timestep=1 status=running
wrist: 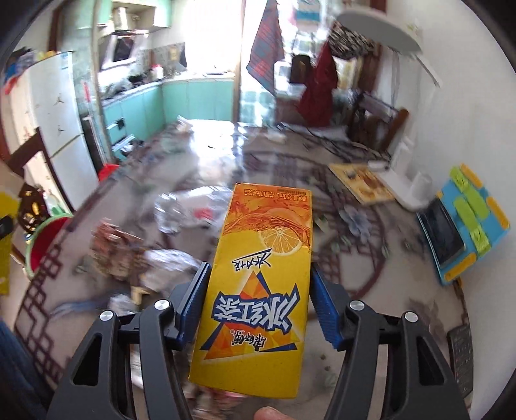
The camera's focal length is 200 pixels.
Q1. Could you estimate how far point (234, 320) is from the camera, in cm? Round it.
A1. 9 centimetres

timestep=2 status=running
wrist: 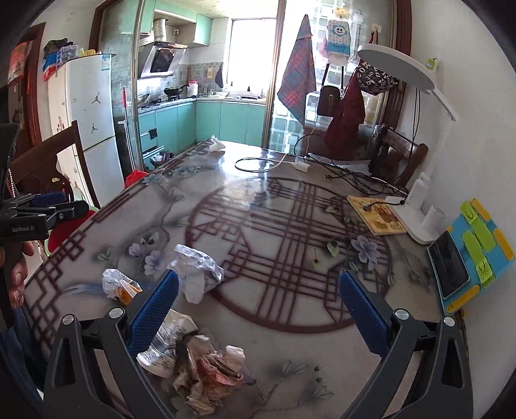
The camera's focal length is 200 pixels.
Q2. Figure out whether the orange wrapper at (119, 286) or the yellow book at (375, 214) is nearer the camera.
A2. the orange wrapper

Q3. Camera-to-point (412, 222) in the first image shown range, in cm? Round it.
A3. 37 centimetres

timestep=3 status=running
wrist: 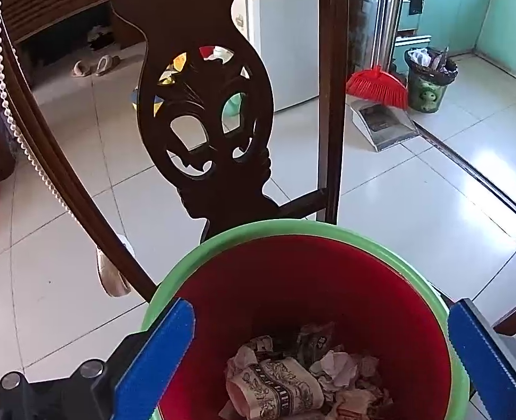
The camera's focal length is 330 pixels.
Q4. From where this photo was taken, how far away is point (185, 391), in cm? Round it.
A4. 26 centimetres

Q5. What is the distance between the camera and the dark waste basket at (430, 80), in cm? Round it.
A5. 132 centimetres

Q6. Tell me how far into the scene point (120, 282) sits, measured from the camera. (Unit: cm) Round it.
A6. 42 centimetres

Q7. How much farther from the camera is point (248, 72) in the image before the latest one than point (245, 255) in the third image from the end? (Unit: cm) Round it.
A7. 238 centimetres

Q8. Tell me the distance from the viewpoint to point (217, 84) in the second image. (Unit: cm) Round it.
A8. 270 centimetres

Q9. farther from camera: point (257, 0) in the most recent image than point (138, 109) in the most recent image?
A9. yes

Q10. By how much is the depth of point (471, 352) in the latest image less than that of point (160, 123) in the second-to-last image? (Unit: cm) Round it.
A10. 192 centimetres

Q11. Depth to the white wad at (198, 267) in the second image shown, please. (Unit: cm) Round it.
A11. 23 centimetres

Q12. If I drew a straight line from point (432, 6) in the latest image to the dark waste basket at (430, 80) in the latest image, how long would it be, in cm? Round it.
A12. 67 centimetres

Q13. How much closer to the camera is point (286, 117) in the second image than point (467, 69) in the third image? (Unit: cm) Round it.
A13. 71 centimetres

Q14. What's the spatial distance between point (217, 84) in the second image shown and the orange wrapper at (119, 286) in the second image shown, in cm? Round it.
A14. 342 centimetres

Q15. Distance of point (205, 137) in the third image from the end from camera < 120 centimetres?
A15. yes

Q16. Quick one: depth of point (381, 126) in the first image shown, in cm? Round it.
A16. 68 centimetres

